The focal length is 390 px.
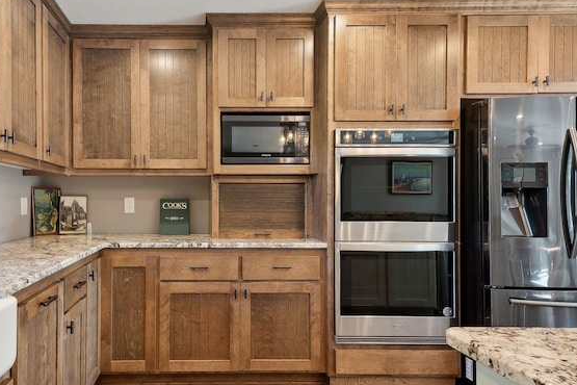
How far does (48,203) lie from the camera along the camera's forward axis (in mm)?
2788

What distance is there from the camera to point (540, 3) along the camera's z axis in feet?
7.83

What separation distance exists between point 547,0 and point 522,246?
1518mm

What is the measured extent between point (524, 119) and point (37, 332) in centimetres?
257

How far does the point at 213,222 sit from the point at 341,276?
0.99 m

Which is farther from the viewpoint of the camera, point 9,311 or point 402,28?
point 402,28

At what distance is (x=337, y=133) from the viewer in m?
2.35

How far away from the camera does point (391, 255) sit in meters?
2.34

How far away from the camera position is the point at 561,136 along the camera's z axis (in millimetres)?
2152

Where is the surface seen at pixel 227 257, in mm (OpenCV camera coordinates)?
(-378, 399, 2365)

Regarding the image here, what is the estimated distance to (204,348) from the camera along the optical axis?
2.36 m

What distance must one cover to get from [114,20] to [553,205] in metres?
2.93

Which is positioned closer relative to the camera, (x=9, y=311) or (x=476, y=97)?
(x=9, y=311)

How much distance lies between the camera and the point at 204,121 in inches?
107

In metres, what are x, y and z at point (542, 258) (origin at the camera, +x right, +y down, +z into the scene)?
(1.41, 0.37, 2.16)

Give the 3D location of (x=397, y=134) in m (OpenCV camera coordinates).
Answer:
(0.67, -0.35, 2.37)

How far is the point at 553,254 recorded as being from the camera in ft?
7.08

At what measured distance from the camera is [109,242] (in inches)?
92.8

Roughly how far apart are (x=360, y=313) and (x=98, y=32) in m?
2.56

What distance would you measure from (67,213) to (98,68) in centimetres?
110
